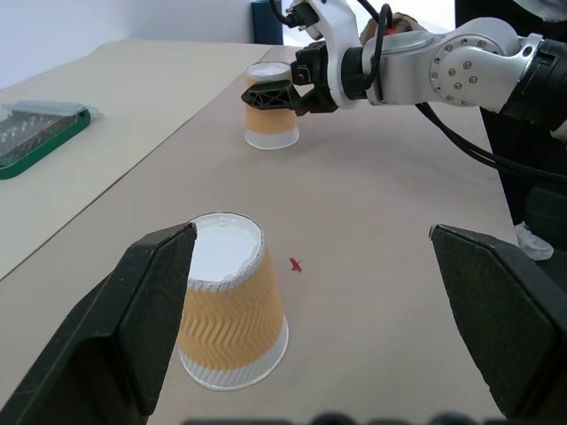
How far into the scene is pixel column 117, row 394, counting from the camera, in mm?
Approximately 63 millimeters

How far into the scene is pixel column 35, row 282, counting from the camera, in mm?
Approximately 272 millimeters

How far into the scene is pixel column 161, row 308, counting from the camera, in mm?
Approximately 76 millimeters

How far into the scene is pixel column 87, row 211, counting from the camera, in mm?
Approximately 339 millimeters

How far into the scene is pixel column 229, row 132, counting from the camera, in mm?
Approximately 453 millimeters

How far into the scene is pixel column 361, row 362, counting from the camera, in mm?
Approximately 211 millimeters

